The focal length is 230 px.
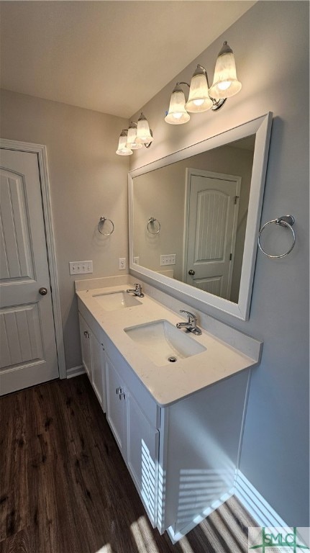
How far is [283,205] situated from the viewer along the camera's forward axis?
92cm

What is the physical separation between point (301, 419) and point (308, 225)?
795 mm

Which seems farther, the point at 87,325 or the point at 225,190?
the point at 87,325

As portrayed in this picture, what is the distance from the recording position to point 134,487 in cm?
132

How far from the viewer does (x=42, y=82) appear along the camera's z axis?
1.51m

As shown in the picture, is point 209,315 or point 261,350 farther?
point 209,315

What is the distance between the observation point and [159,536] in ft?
3.70

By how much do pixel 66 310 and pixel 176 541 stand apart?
1.67m

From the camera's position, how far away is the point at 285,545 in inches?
42.2

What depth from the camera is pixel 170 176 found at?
1615 mm

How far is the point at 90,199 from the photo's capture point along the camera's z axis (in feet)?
6.55

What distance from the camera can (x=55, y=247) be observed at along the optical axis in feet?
6.33

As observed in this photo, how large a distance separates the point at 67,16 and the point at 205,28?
64 cm

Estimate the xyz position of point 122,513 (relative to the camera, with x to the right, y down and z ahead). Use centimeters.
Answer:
(-17, 125, 121)

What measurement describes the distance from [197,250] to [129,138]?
97 centimetres

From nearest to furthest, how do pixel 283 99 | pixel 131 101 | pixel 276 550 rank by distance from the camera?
pixel 283 99, pixel 276 550, pixel 131 101

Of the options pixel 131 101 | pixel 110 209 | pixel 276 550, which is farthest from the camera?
pixel 110 209

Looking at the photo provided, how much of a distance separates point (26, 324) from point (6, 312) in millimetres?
189

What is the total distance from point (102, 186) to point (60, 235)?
1.88 ft

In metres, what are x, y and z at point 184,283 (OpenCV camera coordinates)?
(0.20, 0.05, 1.53)

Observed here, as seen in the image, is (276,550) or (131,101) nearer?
(276,550)

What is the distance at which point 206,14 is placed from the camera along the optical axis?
1.01 m

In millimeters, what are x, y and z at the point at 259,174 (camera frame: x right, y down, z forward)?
(441, -431, 964)
